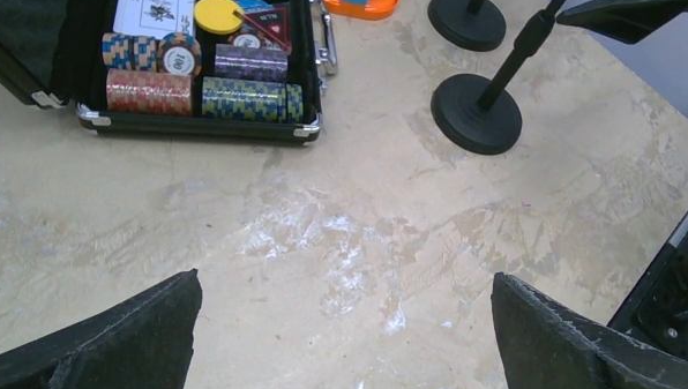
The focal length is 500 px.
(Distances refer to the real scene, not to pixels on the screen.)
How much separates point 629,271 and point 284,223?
0.368m

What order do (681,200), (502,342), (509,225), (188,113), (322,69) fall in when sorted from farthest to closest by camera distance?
(681,200)
(322,69)
(509,225)
(188,113)
(502,342)

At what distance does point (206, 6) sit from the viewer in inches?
20.76

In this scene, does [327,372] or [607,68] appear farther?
[607,68]

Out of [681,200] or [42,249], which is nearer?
[42,249]

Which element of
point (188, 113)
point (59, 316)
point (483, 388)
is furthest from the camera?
point (188, 113)

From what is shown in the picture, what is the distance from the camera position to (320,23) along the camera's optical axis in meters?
0.589

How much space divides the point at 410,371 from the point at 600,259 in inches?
10.02

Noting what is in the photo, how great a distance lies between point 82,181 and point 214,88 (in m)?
0.134

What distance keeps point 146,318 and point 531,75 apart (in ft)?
2.077

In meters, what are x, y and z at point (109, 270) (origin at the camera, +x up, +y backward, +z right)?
(-0.059, -0.390, -0.180)

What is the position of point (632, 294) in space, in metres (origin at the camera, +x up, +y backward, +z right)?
(-0.104, -0.493, 0.299)

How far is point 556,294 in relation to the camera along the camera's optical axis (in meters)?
0.473

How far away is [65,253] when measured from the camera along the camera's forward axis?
389 millimetres

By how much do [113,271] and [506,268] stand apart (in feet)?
1.137

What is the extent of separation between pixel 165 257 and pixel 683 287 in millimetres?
505

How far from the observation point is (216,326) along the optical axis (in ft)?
1.267

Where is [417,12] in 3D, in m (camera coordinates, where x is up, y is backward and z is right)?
(0.241, -0.654, 0.098)

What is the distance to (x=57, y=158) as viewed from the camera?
429 mm

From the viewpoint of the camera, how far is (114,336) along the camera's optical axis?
0.324 ft

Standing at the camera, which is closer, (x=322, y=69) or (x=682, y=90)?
(x=322, y=69)

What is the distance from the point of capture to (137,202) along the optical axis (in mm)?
424

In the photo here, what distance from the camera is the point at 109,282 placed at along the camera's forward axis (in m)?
0.385
